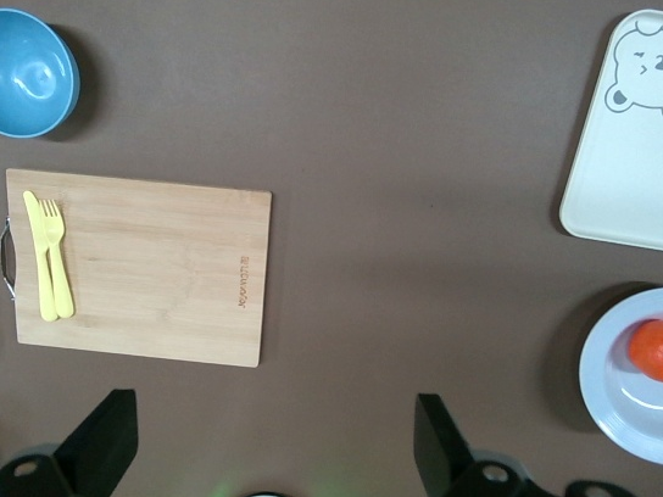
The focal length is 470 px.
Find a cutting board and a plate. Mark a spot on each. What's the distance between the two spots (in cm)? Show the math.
Cutting board: pixel (165, 260), depth ≈ 60.5 cm
Plate: pixel (628, 193), depth ≈ 58.2 cm
Difference in the image plane ≈ 58.7 cm
Depth difference = 60.5 − 58.2 = 2.3 cm
Straight-line distance = √(difference in the image plane² + depth difference²) = √(58.7² + 2.3²) = 58.7 cm
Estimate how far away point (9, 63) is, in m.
0.55
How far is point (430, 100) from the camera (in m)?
0.56
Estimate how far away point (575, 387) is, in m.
0.66
